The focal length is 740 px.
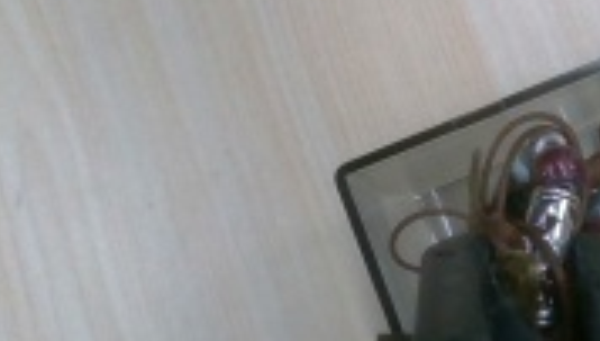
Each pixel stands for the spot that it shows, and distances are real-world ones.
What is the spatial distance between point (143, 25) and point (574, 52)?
0.383 ft

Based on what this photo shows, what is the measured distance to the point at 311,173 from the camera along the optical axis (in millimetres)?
197

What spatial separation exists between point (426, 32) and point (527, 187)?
0.308 feet

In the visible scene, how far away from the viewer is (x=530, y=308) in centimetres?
8.9

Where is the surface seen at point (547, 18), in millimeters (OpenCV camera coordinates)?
(63, -39, 184)

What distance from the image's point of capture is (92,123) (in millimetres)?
218

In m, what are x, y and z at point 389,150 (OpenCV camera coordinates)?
(0.018, -0.004, 0.145)

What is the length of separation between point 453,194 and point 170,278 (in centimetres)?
7.9

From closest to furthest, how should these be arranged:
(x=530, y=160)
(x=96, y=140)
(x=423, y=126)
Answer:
(x=530, y=160) → (x=423, y=126) → (x=96, y=140)

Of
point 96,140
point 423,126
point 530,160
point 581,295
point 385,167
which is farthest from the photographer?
point 96,140

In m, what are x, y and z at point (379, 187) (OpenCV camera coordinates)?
(0.017, 0.004, 0.159)

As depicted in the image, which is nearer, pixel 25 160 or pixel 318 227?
pixel 318 227

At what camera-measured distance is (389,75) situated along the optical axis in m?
0.19

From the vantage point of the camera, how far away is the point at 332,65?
0.655 feet

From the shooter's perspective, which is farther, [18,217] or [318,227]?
[18,217]

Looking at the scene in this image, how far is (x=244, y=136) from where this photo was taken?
20.4cm

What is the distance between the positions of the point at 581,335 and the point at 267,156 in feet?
0.42

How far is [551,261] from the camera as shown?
9.2 cm

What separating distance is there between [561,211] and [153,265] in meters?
0.13

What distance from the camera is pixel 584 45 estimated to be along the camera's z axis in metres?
0.18

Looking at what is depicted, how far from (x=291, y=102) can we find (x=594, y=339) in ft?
0.44

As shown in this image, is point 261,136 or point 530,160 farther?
point 261,136

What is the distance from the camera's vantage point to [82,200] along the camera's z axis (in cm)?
21.6
